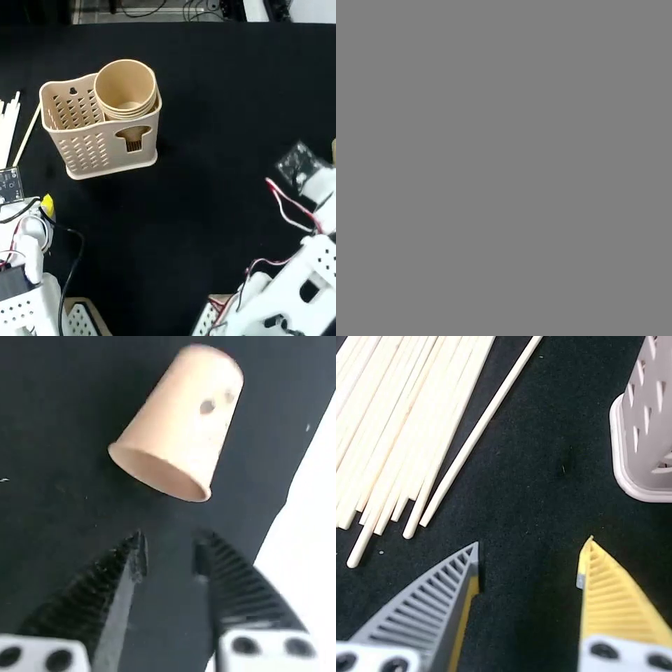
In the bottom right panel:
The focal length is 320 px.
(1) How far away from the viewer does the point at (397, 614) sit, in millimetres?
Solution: 92mm
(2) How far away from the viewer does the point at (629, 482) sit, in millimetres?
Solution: 173mm
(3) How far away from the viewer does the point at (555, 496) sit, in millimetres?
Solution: 179mm
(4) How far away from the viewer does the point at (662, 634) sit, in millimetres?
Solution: 86mm
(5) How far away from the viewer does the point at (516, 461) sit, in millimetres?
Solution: 188mm
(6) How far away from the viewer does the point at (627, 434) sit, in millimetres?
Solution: 172mm
